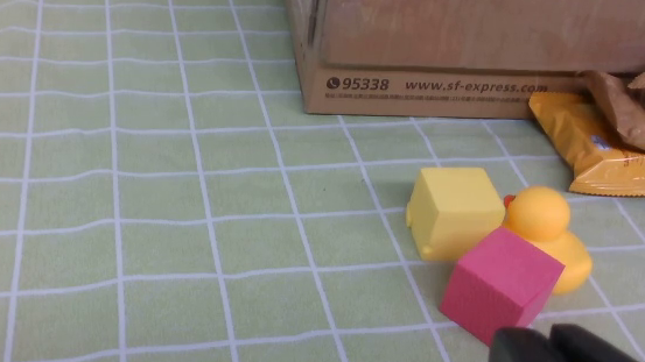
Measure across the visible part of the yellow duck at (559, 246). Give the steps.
Physical size ~ 5.4 cm
Opposite edges: (519, 193), (585, 281)
Apparent size = sqrt((585 - 519)**2 + (281 - 193)**2) = 110 px
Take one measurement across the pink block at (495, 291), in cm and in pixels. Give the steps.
Physical size ~ 5.0 cm
Opposite edges: (470, 332), (526, 242)
Apparent size = sqrt((526 - 470)**2 + (332 - 242)**2) = 106 px
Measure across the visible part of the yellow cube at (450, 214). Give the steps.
Physical size ~ 5.3 cm
Opposite edges: (406, 214), (504, 214)
Apparent size = 504 - 406 = 98 px
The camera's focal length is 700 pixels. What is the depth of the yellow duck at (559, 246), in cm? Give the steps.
Depth = focal length * physical size / apparent size = 700 * 5.4 / 110 = 34.4 cm
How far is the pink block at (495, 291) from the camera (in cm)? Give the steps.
Depth = focal length * physical size / apparent size = 700 * 5.0 / 106 = 33.0 cm
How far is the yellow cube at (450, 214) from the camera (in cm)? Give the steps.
Depth = focal length * physical size / apparent size = 700 * 5.3 / 98 = 37.9 cm
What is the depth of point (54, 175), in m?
0.392
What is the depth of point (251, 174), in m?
0.412
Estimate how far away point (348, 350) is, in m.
0.325
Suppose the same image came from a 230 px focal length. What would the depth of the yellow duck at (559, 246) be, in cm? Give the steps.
Depth = focal length * physical size / apparent size = 230 * 5.4 / 110 = 11.3 cm
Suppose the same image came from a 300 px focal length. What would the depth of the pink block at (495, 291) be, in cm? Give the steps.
Depth = focal length * physical size / apparent size = 300 * 5.0 / 106 = 14.2 cm
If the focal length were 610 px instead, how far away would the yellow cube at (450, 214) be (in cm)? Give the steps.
Depth = focal length * physical size / apparent size = 610 * 5.3 / 98 = 33.0 cm
